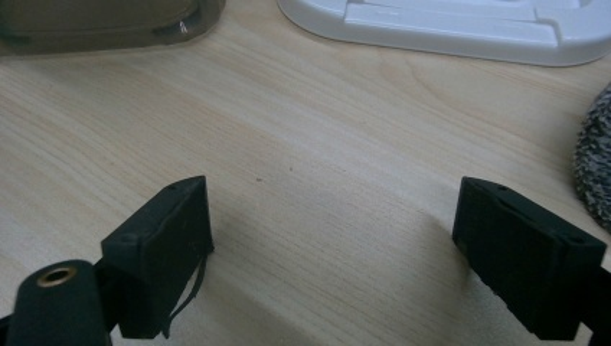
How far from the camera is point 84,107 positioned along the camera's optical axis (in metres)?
0.131

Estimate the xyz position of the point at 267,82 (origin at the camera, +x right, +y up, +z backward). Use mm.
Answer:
(-16, 39, -136)

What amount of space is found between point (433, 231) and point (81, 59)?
0.168 m

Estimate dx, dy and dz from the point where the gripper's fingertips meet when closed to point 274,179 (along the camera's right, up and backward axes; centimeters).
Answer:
(-2.0, 0.4, -0.1)

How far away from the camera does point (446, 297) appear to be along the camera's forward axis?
94 millimetres

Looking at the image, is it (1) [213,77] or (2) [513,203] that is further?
(1) [213,77]

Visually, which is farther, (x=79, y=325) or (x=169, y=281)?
(x=169, y=281)

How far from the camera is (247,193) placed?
111 millimetres

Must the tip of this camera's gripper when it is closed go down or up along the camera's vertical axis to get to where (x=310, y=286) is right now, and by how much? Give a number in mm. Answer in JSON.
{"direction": "down", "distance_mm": 28}

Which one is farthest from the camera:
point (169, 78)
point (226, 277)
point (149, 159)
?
point (169, 78)

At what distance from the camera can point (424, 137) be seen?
0.122m

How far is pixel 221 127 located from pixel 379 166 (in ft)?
0.209

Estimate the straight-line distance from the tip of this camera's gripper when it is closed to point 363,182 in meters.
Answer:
0.013

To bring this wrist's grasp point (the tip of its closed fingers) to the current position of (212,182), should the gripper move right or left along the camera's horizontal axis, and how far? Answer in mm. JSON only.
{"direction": "left", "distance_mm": 42}

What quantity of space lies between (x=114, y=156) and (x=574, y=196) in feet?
0.551

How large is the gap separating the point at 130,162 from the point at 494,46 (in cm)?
16.0

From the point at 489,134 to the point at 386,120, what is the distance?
0.040 metres

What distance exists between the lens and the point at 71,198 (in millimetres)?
110

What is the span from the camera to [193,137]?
0.122 m

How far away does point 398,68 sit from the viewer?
14.0 centimetres

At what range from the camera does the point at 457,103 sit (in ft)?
0.428

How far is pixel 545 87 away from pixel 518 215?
4.00 inches

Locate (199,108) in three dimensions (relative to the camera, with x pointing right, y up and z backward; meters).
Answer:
(-0.044, 0.026, -0.130)

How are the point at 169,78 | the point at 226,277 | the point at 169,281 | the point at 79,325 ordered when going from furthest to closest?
the point at 169,78 → the point at 226,277 → the point at 169,281 → the point at 79,325

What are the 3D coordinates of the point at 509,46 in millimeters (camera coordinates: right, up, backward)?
(90, 56, -137)

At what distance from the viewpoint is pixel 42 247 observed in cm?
10.2

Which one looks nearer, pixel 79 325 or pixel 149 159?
pixel 79 325
